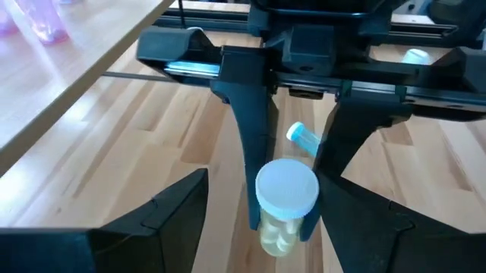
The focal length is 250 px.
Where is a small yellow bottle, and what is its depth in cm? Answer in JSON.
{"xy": [287, 184], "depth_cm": 10.2}
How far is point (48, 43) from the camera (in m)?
0.213
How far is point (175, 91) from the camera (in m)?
0.409
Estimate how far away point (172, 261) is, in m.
0.064
